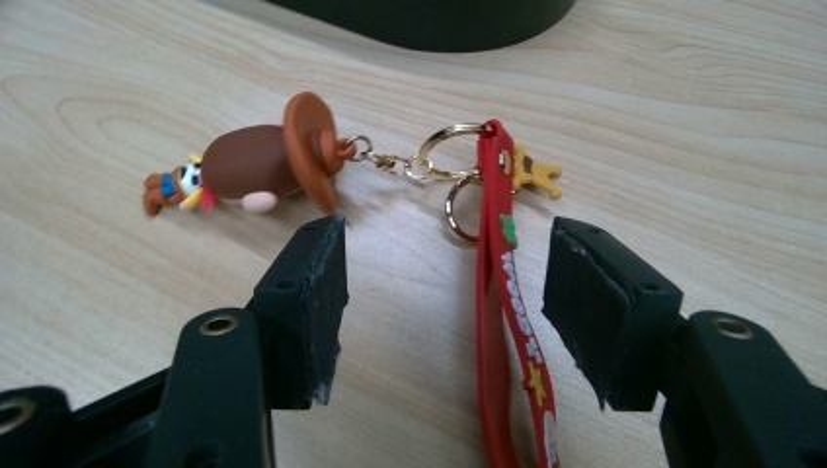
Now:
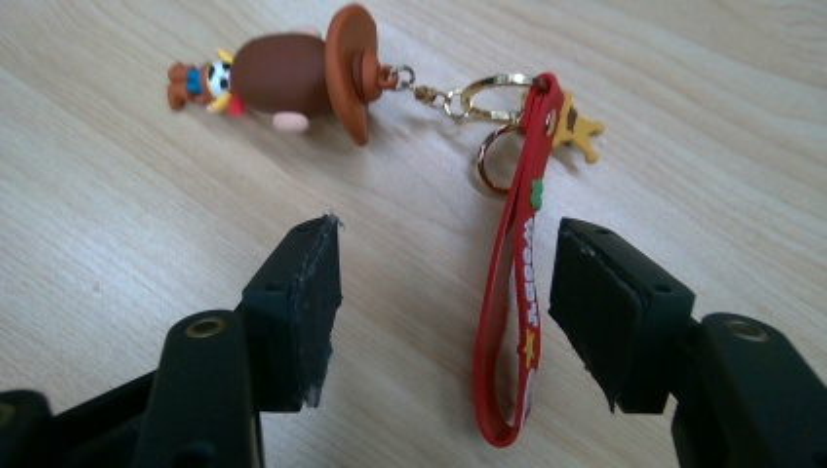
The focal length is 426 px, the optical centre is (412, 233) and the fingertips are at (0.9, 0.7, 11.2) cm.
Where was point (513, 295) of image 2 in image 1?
[509, 333]
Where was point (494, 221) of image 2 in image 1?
[475, 270]
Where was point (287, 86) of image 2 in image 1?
[253, 168]
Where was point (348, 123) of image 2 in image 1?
[313, 191]
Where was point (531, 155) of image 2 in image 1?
[493, 191]
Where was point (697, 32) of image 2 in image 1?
[621, 84]
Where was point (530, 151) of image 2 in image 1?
[491, 188]
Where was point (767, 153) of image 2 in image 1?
[722, 169]
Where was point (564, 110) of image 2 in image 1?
[518, 155]
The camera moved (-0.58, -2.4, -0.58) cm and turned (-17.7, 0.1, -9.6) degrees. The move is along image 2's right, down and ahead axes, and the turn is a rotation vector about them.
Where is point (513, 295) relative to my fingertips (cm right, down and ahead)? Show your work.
Same point in image 1: (509, 333)
Lens distortion: small
Corrected for the turn = (509, 333) rotated by (17.7, -0.1, 9.6) degrees = (499, 214)
Parallax in y = 214 - 295 = -81 px
Pixels from centre = 214 - 233 = -19 px
Depth = (focal length × move down - pixels from centre × move ahead) / parallax = (426 × (-2.4) - (-19) × (-0.58)) / (-81) = (-1022.4 - 11.02) / (-81) = -1033.42 / (-81) = 12.8 cm
Right of the camera = (x - centre x) × depth / focal length = (513 - 412) × 12.8 / 426 = 3.0 cm
Down from the camera = (y - centre y) × depth / focal length = (295 - 233) × 12.8 / 426 = 1.9 cm
Offset = (right, down, depth) - fingertips = (3.0, 1.9, 12.8) - (0.9, 0.7, 11.2) = (2.1, 1.2, 1.6) cm
Between the fingers? maybe
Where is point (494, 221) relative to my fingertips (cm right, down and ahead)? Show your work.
Same point in image 1: (475, 270)
Lens distortion: small
Corrected for the turn = (475, 270) rotated by (17.7, -0.1, 9.6) degrees = (479, 148)
Parallax in y = 148 - 221 = -73 px
Pixels from centre = 148 - 233 = -85 px
Depth = (focal length × move down - pixels from centre × move ahead) / parallax = (426 × (-2.4) - (-85) × (-0.58)) / (-73) = (-1022.4 - 49.3) / (-73) = -1071.7 / (-73) = 14.7 cm
Right of the camera = (x - centre x) × depth / focal length = (494 - 412) × 14.7 / 426 = 2.8 cm
Down from the camera = (y - centre y) × depth / focal length = (221 - 233) × 14.7 / 426 = -0.4 cm
Offset = (right, down, depth) - fingertips = (2.8, -0.4, 14.7) - (0.9, 0.7, 11.2) = (1.9, -1.1, 3.5) cm
Between the fingers? no
